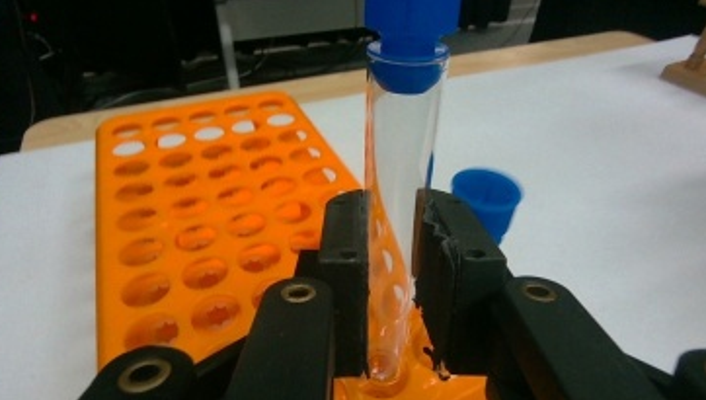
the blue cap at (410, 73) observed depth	62 mm.
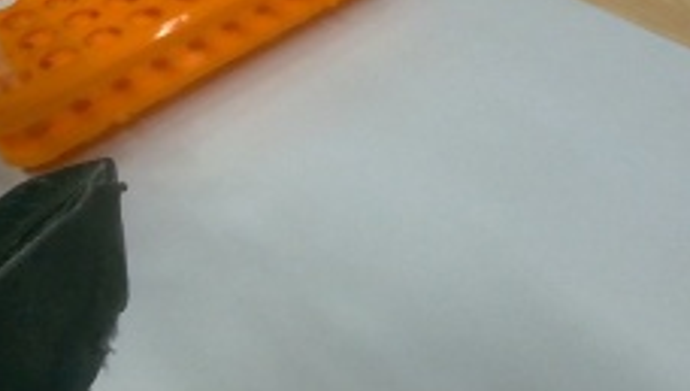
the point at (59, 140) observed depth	303 mm.
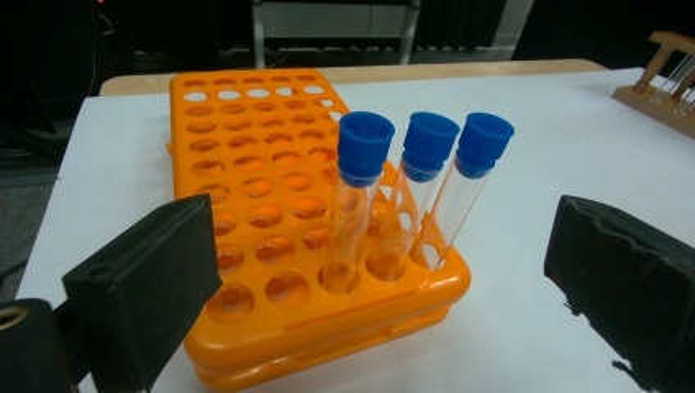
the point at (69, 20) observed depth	1064 mm.
